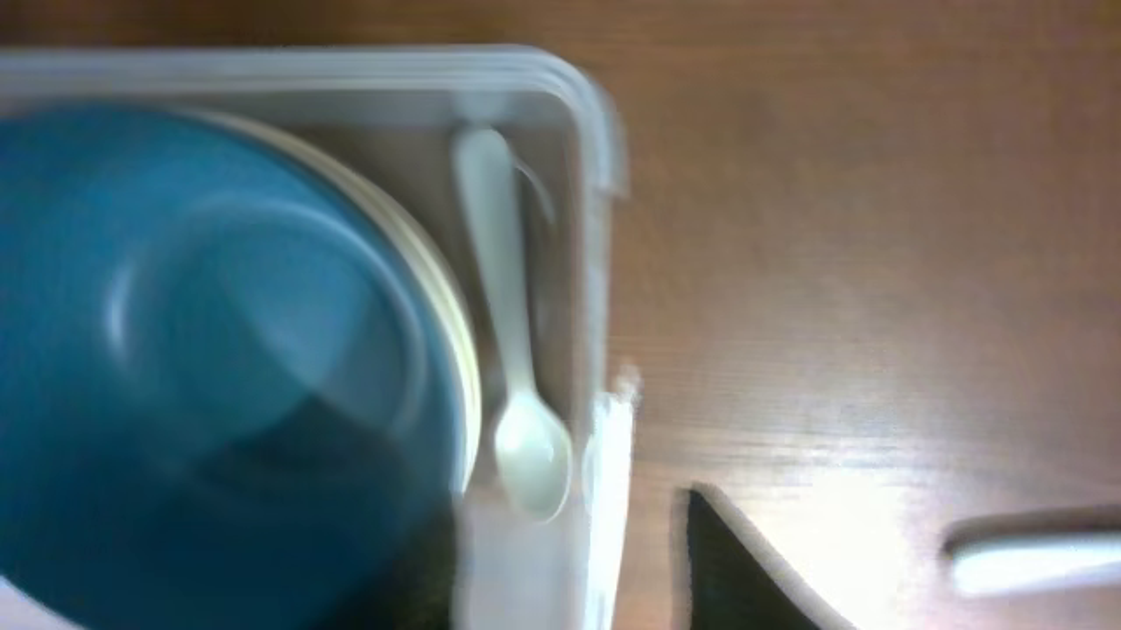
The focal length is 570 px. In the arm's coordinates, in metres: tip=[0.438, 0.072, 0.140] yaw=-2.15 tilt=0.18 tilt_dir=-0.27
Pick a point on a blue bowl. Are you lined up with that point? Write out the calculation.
Blue bowl: at (232, 405)
Going straight down, the gripper lands at: (576, 308)
Error right in the image: about -0.135 m
Error up in the image: about -0.035 m
Image right, in the arm's axes = (cos(yaw), sin(yaw)) = (cos(-2.15), sin(-2.15)) = (-0.547, -0.837)
Image up, in the arm's axes = (-sin(yaw), cos(yaw)) = (0.837, -0.547)
Move = error right * image right + error up * image up = -0.135 * (-0.547, -0.837) + (-0.035) * (0.837, -0.547) = (0.045, 0.132) m
New position = tip + move = (0.438, 0.072) + (0.045, 0.132) = (0.483, 0.204) m
Length of the move = sqrt(0.045^2 + 0.132^2) = 0.139 m
Lined up (within 0.02 m)? 0.139 >= 0.02, so no
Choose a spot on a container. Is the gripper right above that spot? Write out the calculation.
Container: at (375, 104)
Going straight down, the gripper lands at: (576, 308)
Error right in the image: about -0.079 m
Error up in the image: about 0.080 m
Image right, in the arm's axes = (cos(yaw), sin(yaw)) = (cos(-2.15), sin(-2.15)) = (-0.547, -0.837)
Image up, in the arm's axes = (-sin(yaw), cos(yaw)) = (0.837, -0.547)
Move = error right * image right + error up * image up = -0.079 * (-0.547, -0.837) + 0.080 * (0.837, -0.547) = (0.110, 0.022) m
New position = tip + move = (0.438, 0.072) + (0.110, 0.022) = (0.548, 0.094) m
Length of the move = sqrt(0.110^2 + 0.022^2) = 0.112 m
Lined up (within 0.02 m)? 0.112 >= 0.02, so no
